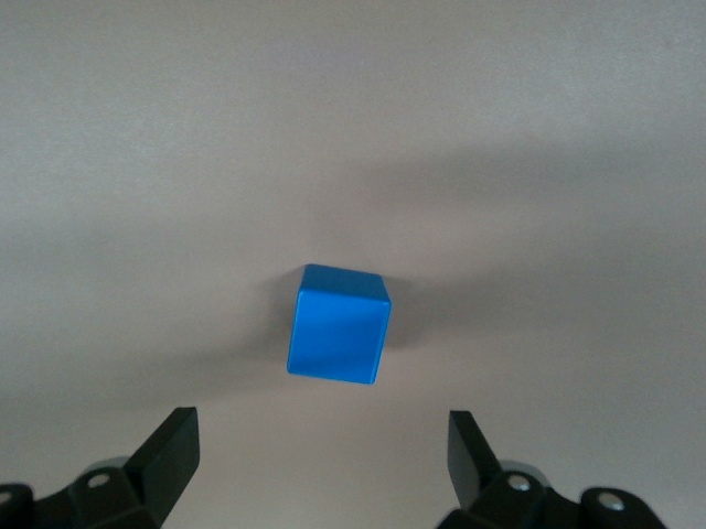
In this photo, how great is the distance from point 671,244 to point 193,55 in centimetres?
31.4

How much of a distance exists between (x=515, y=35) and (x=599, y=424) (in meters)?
0.273

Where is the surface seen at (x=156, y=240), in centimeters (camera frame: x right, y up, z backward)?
(-12.0, 1.5, -25.6)

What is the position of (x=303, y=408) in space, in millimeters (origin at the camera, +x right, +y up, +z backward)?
(-36, -98, -294)

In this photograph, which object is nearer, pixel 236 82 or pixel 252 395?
pixel 236 82

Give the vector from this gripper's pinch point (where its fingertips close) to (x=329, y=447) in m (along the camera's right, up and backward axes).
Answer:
(-0.008, -0.070, -0.141)

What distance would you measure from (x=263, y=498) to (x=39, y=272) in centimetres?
21.7

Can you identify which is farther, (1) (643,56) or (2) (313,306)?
(1) (643,56)

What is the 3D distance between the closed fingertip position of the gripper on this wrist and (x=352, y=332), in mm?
69

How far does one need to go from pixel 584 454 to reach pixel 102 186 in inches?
14.88

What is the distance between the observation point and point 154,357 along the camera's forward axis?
277 millimetres

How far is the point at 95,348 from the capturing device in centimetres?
27.3

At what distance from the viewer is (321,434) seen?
301 mm

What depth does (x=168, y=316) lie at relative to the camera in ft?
0.886

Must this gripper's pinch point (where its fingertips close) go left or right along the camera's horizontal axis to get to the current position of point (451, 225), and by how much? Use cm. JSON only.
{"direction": "right", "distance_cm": 7.0}

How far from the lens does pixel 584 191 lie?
263 millimetres

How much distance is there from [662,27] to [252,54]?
0.758ft

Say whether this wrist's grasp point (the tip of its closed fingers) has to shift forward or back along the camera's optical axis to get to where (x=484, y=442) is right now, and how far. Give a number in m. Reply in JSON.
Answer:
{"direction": "back", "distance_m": 0.039}

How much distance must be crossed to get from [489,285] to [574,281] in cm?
5.7

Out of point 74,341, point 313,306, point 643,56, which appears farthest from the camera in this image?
point 74,341

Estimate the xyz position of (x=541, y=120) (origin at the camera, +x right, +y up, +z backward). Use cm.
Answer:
(10.9, 8.6, -25.0)

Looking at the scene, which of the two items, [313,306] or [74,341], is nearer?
[313,306]

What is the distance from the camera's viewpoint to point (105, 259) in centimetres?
25.8

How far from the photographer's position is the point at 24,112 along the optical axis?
233 mm

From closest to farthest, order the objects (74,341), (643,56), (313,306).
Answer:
1. (313,306)
2. (643,56)
3. (74,341)

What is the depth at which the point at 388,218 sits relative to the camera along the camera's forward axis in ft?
0.856

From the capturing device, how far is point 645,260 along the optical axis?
0.913 feet
